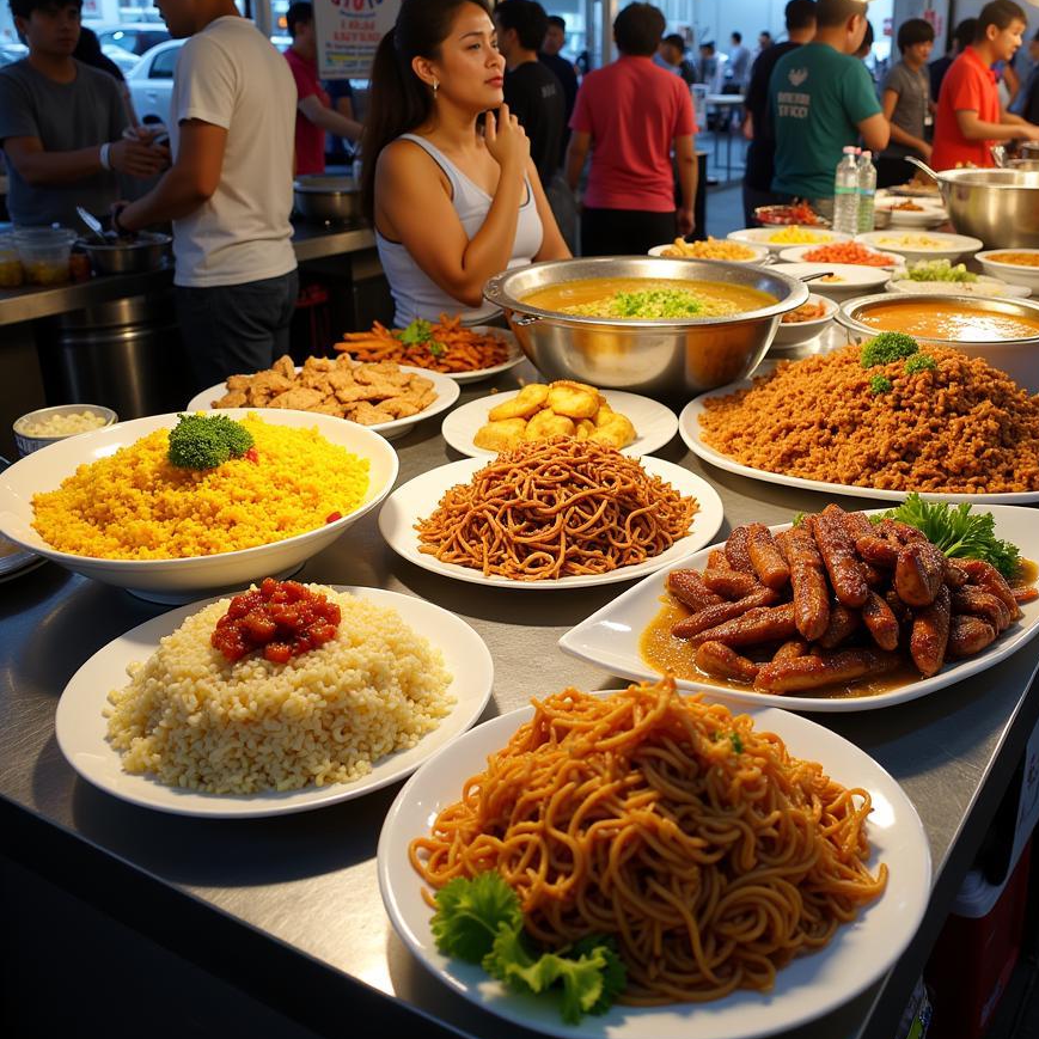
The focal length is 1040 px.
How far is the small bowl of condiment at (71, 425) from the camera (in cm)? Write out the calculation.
Edges: (16, 445), (114, 411)
True span ≈ 22.0 cm
Span in pixels = √((114 - 16)² + (445 - 411)²) = 104 px
Depth = focal length · true span / span in pixels = 1040 · 22.0 / 104 = 220.0 cm
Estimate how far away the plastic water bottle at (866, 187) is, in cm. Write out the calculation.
Edges: (868, 151), (866, 233)
True span ≈ 36.3 cm
Span in pixels = √((868 - 866)² + (233 - 151)²) = 82 px
Depth = focal length · true span / span in pixels = 1040 · 36.3 / 82 = 460.4 cm
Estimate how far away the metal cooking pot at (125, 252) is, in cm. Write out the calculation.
Edges: (80, 250), (171, 242)
True span ≈ 37.8 cm
Span in pixels = √((171 - 80)² + (250 - 242)²) = 91 px
Depth = focal length · true span / span in pixels = 1040 · 37.8 / 91 = 432.0 cm
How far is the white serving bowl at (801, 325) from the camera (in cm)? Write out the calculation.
Edges: (773, 350), (832, 300)
True span ≈ 20.9 cm
Span in pixels = √((832 - 773)² + (350 - 300)²) = 77 px
Depth = focal length · true span / span in pixels = 1040 · 20.9 / 77 = 282.3 cm
